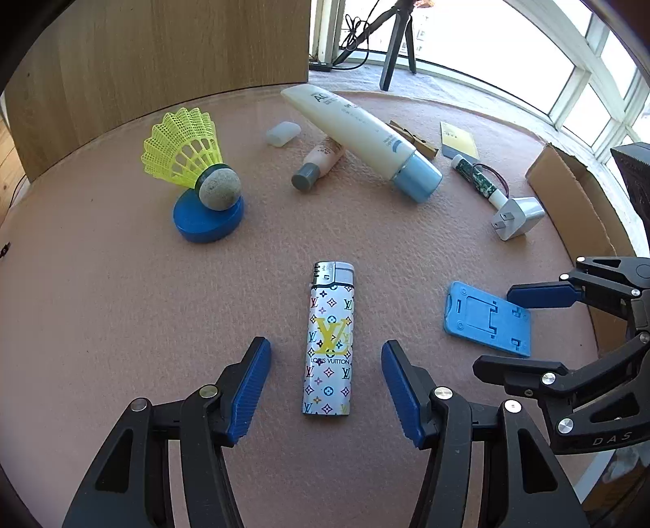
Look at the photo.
Q1. Which is at less depth: the spot at pixel (453, 321) or the spot at pixel (321, 74)?
A1. Should be the spot at pixel (453, 321).

Q2. Which is at less depth: the spot at pixel (208, 144) or the spot at pixel (486, 168)?
A2. Should be the spot at pixel (208, 144).

Q3. Which is at less depth: the spot at pixel (400, 225) or the spot at pixel (402, 442)?
A3. Should be the spot at pixel (402, 442).

Q4. Estimate the camera's range to the spot at pixel (177, 135).
A4. Estimated at 11.9 centimetres.

